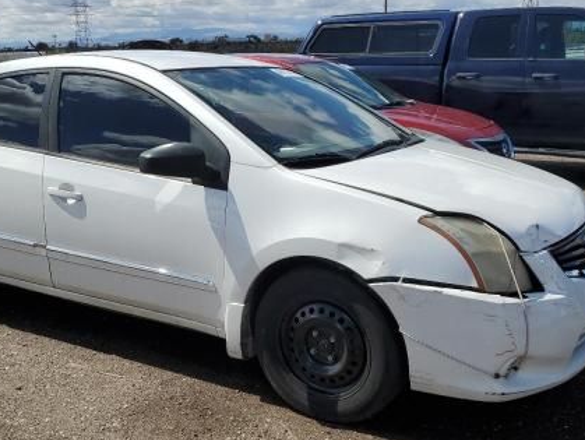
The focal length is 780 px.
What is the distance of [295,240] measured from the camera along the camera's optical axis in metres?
3.47

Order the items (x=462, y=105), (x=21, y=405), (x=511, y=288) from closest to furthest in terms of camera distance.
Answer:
(x=511, y=288) → (x=21, y=405) → (x=462, y=105)

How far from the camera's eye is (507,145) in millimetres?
7600

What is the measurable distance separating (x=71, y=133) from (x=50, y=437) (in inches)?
66.1

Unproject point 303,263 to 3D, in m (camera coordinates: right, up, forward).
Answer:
(0.05, -0.20, 3.52)

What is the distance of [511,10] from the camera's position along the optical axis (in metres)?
9.68

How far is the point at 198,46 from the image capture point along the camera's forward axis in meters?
24.3

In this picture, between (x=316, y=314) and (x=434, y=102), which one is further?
(x=434, y=102)

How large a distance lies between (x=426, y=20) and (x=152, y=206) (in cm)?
711

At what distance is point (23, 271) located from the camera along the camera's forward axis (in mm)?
4529

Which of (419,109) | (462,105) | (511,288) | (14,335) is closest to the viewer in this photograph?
(511,288)

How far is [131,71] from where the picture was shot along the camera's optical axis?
417cm

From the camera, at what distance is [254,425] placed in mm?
3607

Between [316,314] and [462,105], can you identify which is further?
[462,105]

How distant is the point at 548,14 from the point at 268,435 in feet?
24.5

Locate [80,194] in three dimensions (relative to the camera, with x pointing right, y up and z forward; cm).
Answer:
(-113, 13, 412)

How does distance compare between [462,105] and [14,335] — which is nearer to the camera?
[14,335]

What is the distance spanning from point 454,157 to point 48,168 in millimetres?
2210

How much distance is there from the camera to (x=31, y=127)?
4457 mm

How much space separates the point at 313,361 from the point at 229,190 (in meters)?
0.89

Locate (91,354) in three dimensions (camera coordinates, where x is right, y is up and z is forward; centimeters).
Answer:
(-118, -78, 448)

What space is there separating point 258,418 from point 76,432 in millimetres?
860

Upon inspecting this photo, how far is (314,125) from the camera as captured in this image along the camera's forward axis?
4.21 m
